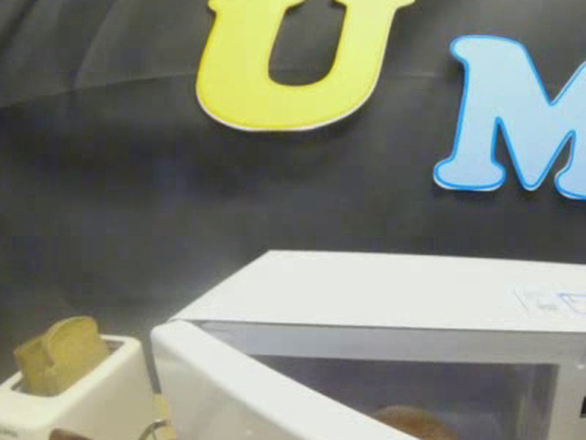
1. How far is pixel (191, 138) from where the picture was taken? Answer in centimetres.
about 74.0 cm
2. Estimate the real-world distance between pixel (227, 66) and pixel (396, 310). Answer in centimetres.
about 56.7 cm
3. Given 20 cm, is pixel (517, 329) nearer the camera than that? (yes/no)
no
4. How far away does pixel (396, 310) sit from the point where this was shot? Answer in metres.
about 0.365 m
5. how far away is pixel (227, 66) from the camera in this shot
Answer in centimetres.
about 74.2 cm
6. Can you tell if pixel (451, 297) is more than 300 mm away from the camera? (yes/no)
yes
